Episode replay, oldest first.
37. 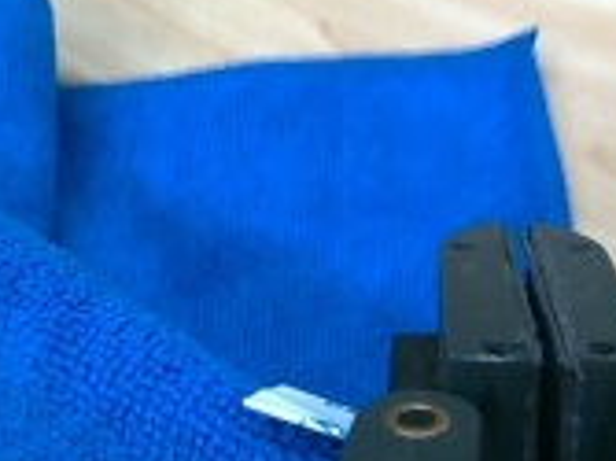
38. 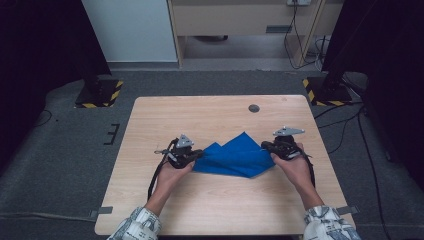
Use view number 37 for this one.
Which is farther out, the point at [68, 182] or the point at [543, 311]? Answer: the point at [68, 182]
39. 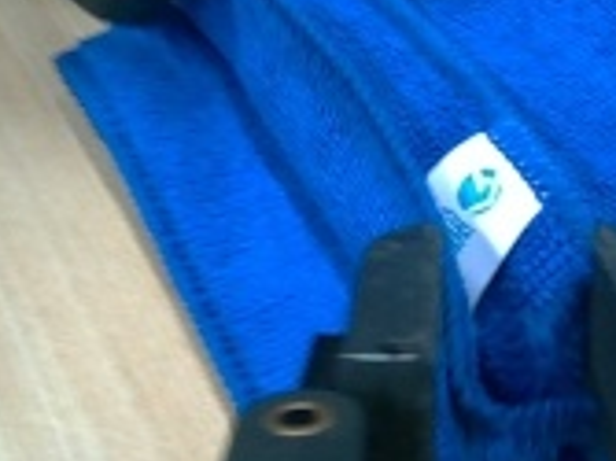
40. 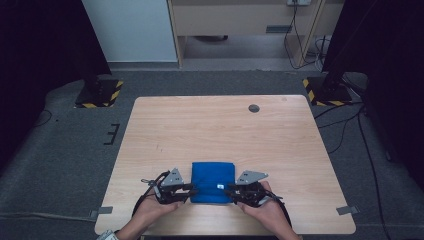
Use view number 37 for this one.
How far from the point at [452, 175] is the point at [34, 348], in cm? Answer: about 10.9 centimetres
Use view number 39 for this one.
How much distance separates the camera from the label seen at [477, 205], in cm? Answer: about 11.2 centimetres
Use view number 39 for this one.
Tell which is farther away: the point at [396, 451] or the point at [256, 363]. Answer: the point at [256, 363]
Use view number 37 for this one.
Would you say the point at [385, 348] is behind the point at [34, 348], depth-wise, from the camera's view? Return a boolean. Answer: true
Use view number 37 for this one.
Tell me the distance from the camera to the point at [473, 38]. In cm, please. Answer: about 22.6 centimetres
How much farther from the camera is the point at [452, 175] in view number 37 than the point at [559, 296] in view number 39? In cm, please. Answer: 10.1 centimetres
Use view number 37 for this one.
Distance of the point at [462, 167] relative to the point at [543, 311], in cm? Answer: about 11.3 centimetres
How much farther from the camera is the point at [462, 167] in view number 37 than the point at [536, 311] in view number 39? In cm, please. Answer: 10.1 centimetres
